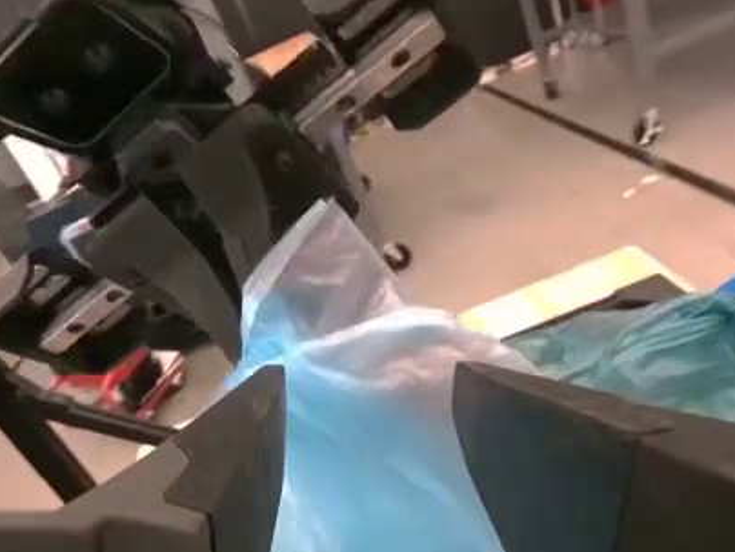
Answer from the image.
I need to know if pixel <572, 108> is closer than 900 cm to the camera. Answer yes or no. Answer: yes
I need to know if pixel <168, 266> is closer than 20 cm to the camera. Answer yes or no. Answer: yes
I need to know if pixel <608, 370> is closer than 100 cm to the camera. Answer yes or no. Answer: yes
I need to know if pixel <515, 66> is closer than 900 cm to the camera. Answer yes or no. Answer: yes
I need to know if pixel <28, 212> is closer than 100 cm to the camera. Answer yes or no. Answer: no
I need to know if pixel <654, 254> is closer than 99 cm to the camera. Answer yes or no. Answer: no
